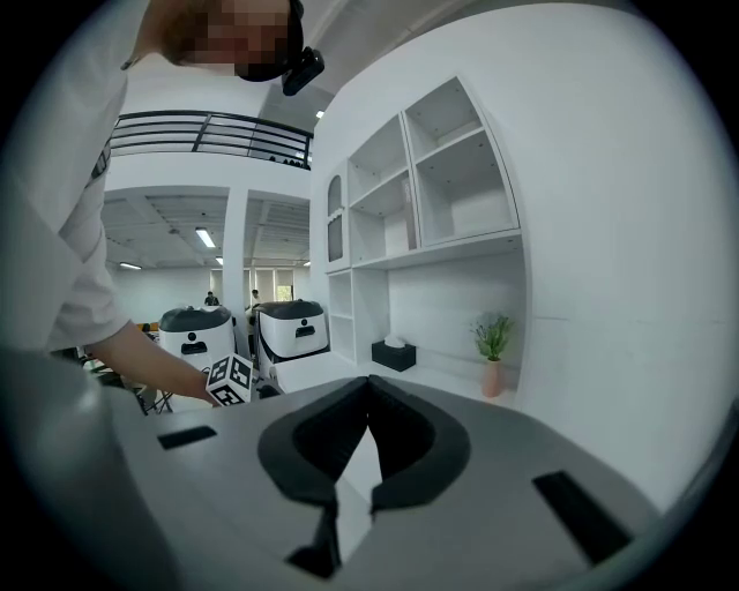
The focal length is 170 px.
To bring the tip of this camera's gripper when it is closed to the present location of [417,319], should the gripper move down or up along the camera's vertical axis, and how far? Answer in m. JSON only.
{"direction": "down", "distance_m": 0.076}

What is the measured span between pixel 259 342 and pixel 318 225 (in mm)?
1253

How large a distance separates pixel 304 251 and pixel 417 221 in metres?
4.23

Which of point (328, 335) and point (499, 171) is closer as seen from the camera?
point (499, 171)

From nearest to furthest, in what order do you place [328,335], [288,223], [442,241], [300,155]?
[442,241] < [328,335] < [300,155] < [288,223]

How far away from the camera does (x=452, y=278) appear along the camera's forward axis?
2.278 ft

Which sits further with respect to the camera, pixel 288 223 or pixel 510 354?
pixel 288 223

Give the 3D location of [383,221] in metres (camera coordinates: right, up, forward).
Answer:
(0.083, 0.422, 0.975)

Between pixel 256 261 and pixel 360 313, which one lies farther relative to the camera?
pixel 256 261

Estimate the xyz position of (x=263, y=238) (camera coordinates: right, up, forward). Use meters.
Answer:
(-2.268, 1.175, 3.315)

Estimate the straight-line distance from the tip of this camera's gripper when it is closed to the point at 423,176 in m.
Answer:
0.66

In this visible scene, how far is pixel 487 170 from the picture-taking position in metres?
0.49

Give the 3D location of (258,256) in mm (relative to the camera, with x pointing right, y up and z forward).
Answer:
(-2902, 945, 4039)

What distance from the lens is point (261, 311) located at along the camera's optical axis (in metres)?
1.26

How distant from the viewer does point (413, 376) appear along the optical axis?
0.70m

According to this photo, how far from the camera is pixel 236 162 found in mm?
1403

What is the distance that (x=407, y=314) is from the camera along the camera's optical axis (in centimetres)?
89.1

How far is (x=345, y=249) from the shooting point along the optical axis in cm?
85.3

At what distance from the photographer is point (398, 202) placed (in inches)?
31.35

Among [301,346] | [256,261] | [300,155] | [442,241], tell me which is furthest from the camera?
[256,261]

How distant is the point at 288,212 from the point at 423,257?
2572mm

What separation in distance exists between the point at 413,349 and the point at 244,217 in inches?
79.76

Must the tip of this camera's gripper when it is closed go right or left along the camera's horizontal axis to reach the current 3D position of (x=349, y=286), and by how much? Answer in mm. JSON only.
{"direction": "left", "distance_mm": 126}

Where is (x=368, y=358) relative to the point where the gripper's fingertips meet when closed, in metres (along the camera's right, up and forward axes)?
(0.002, -0.296, 0.791)

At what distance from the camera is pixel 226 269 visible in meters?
1.46

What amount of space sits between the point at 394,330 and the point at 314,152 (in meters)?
2.38

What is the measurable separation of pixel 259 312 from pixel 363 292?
955 mm
